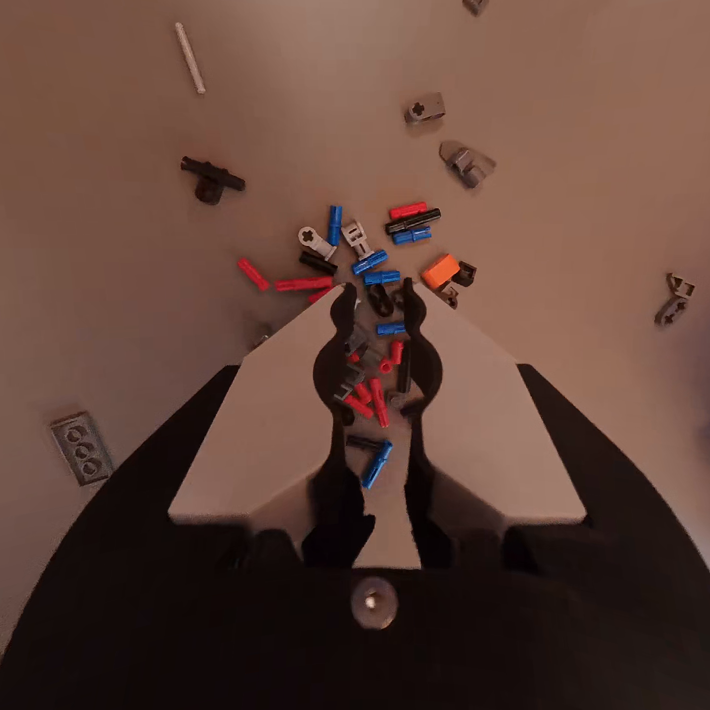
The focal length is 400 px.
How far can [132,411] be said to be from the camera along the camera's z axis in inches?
7.30

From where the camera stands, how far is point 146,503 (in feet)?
0.226

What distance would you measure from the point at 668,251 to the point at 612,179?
4.4 cm

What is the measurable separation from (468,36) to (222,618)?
7.73 inches

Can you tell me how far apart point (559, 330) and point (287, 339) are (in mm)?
137

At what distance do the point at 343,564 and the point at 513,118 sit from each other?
0.219m

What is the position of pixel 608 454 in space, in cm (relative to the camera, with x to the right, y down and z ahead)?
(4.7, 1.8, 7.2)

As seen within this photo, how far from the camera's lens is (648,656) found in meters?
0.046

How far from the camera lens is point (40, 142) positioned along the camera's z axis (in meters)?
0.156

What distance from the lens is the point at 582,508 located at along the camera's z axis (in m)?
0.064

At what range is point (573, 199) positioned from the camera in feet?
0.544

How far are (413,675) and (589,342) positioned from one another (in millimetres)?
177

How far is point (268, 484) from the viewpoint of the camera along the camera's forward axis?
0.231 feet

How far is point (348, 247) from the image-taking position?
170mm

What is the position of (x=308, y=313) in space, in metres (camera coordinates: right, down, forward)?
(-0.013, -0.013, 0.114)

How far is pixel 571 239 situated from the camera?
6.71 inches

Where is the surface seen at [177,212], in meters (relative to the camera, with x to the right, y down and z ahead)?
(-0.071, -0.059, 0.164)

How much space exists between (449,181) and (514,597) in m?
0.154
